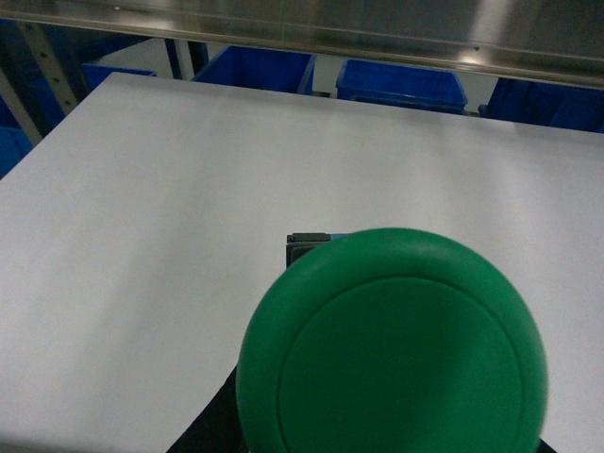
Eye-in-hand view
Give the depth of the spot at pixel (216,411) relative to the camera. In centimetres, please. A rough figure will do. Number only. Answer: 7
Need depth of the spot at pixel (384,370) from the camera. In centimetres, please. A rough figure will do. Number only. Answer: 7
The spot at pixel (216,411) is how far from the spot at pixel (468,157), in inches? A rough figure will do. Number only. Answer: 20
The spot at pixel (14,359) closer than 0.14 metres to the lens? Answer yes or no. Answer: No.
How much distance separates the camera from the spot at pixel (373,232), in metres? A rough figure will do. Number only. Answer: 0.07
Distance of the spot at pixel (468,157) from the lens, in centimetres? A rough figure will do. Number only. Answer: 51
